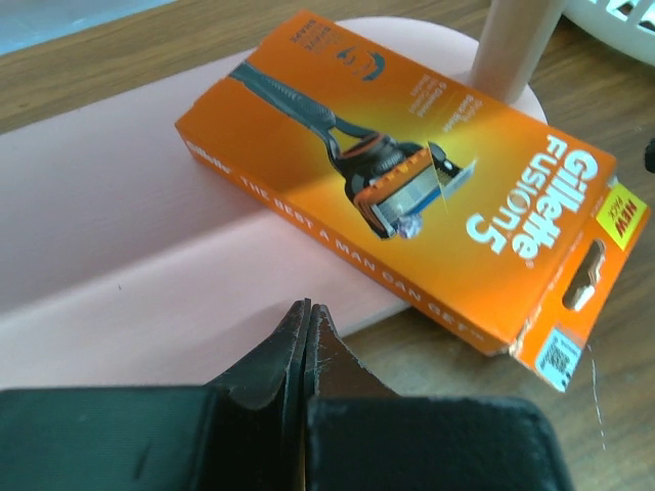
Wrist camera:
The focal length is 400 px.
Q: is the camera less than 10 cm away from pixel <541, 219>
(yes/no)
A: No.
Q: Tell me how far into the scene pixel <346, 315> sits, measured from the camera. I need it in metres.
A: 0.172 m.
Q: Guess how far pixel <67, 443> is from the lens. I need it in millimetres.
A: 31 mm.
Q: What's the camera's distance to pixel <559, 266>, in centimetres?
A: 15.6 cm.
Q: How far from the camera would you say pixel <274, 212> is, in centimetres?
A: 19.3 cm.
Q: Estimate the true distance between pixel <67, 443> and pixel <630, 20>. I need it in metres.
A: 0.318 m.
